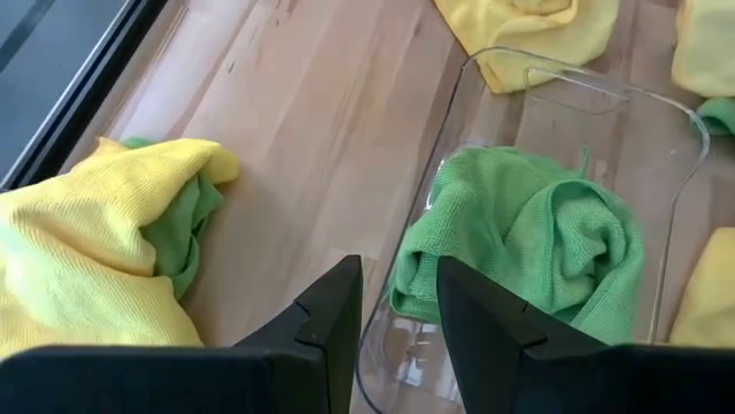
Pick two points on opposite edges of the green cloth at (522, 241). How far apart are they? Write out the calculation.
Physical size ≈ 15.1 cm
Edge pixels: (410, 227), (643, 256)
Size in the image = √((643 − 410)² + (256 − 227)²) = 235 px
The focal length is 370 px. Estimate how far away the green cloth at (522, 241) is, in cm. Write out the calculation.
Depth = focal length × physical size ÷ size in the image = 370 × 15.1 ÷ 235 = 23.8 cm
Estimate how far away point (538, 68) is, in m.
0.374
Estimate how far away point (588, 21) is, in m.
0.376
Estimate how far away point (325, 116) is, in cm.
37.0
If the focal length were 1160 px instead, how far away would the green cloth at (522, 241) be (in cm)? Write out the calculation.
Depth = focal length × physical size ÷ size in the image = 1160 × 15.1 ÷ 235 = 74.5 cm
